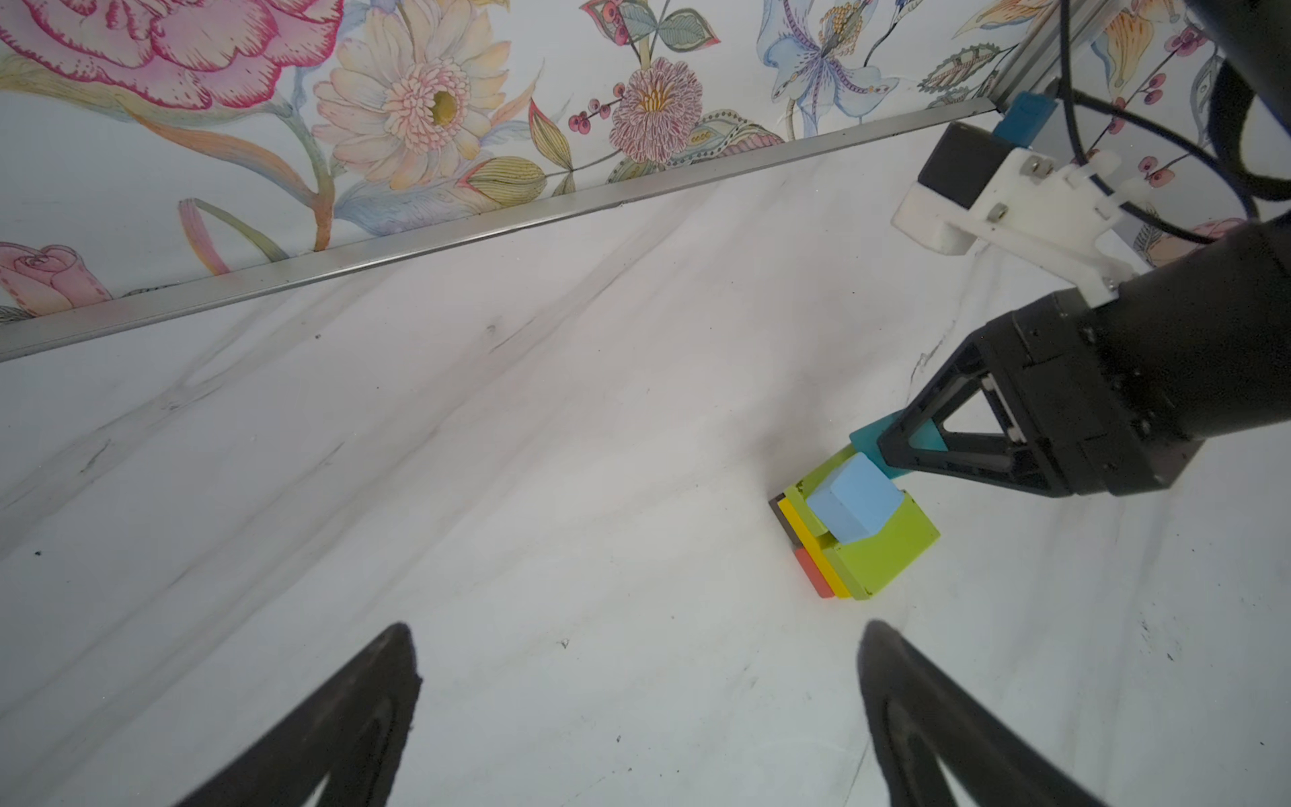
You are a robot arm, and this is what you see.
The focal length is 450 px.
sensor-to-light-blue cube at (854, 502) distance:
9.0 inches
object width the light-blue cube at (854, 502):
1.5 inches
